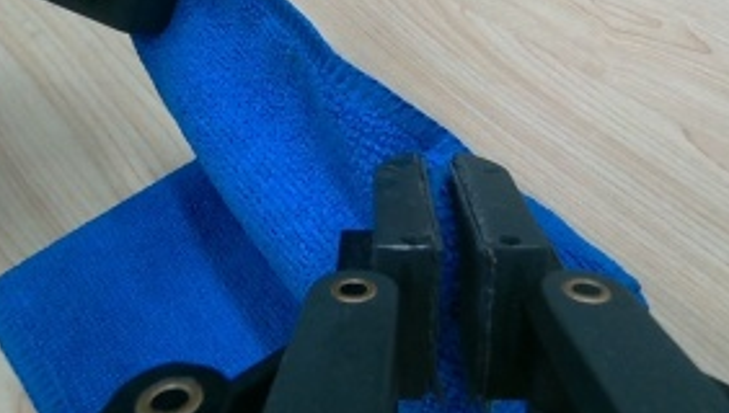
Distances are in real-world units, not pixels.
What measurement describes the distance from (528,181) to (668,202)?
0.158 ft

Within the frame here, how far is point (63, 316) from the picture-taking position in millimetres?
180

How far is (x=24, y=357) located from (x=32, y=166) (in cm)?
9.8

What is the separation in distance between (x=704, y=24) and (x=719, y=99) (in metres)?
0.049

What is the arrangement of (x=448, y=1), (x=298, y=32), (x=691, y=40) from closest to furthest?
(x=298, y=32), (x=691, y=40), (x=448, y=1)

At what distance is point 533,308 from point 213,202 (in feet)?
0.509

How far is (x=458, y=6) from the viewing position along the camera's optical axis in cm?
27.0

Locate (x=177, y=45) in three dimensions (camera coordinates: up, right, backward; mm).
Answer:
(45, -51, -153)

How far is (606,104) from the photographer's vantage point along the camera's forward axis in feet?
0.730

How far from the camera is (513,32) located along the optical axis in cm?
25.5

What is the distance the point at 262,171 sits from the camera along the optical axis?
13.4 cm

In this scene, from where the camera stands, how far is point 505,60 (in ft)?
0.799

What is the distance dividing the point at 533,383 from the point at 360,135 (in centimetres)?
4.9

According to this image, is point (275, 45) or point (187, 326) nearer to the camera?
point (275, 45)

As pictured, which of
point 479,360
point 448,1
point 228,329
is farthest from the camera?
point 448,1

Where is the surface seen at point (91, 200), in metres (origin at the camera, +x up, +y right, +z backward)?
(0.003, -0.106, -0.223)

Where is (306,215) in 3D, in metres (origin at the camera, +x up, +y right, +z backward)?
(-0.001, -0.010, -0.102)

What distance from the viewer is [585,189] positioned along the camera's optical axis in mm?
200

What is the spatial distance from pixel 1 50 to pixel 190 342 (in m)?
0.213

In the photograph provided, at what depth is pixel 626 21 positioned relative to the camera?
9.85 inches

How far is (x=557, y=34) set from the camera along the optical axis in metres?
0.251

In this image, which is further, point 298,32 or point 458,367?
point 298,32

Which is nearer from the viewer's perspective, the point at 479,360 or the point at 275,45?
the point at 479,360
